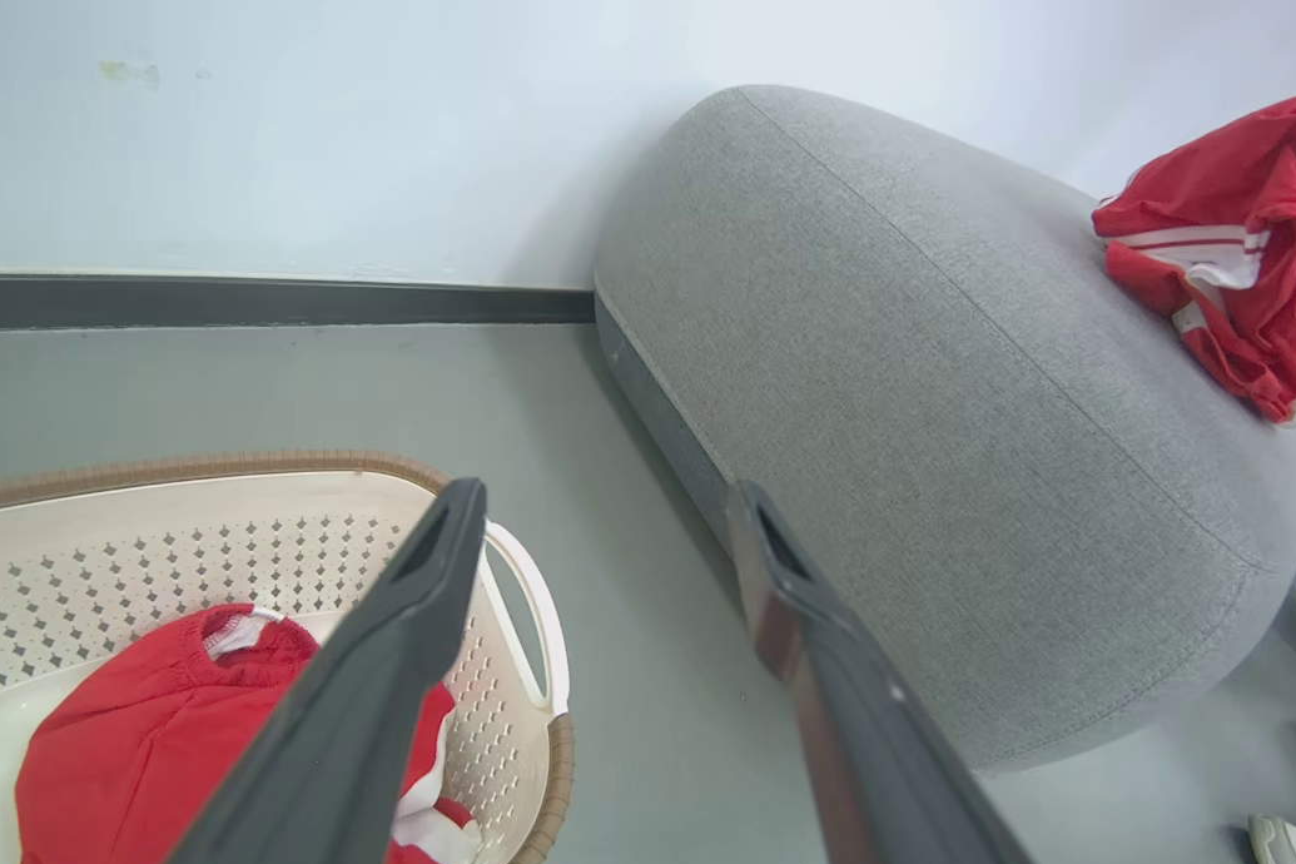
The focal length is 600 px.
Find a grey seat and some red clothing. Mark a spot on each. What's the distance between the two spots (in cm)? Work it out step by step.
Grey seat: pixel (884, 352), depth: about 37.9 cm
Red clothing: pixel (1235, 221), depth: about 36.5 cm
Difference across the image: about 24.7 cm
Depth difference = 37.9 - 36.5 = 1.4 cm
Straight-line distance = sqrt(difference across the image^2 + depth difference^2) = sqrt(24.7^2 + 1.4^2) = 24.7 cm
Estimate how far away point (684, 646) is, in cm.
51.4
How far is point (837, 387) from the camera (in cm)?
40.3
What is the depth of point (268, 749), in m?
0.06
